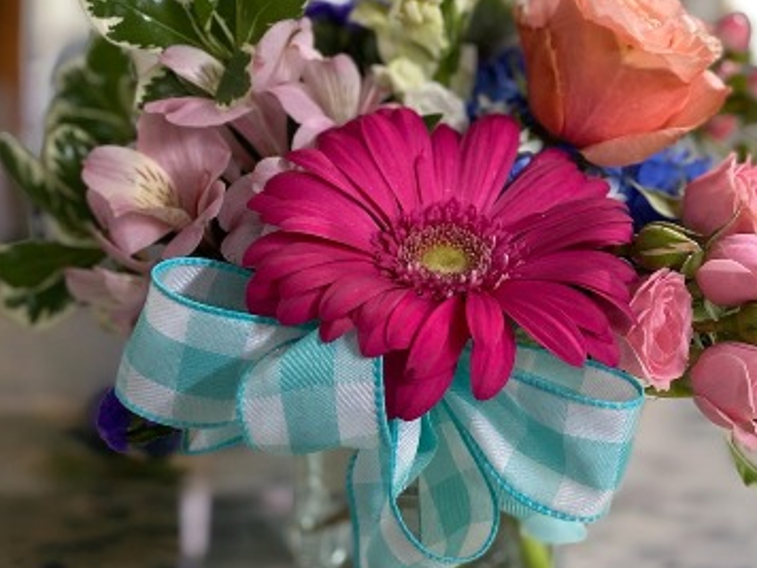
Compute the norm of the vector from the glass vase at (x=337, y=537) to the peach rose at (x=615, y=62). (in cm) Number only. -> 18.8
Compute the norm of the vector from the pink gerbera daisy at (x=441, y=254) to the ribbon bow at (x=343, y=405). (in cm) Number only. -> 4.6
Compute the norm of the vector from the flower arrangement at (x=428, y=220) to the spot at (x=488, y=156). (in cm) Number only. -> 2.8
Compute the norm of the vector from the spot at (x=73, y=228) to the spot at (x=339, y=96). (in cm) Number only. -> 11.9
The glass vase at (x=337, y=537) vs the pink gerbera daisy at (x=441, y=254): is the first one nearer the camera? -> no
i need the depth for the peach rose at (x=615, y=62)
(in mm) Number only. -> 660
